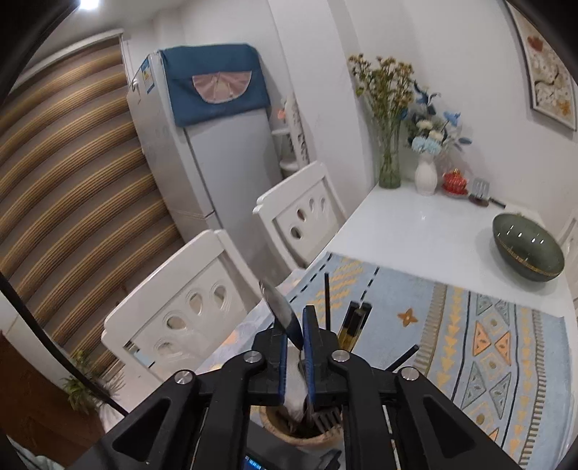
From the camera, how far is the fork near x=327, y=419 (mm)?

The fork near x=327, y=419 sits about 156 mm away.

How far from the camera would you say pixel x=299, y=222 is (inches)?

The depth is 24.7 in.

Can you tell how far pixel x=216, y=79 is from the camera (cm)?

About 67.9 cm.

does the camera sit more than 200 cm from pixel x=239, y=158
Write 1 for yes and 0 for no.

0

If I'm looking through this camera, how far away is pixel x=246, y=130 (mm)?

Roughly 913 mm from the viewpoint.

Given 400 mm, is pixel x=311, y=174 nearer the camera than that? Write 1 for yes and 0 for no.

0

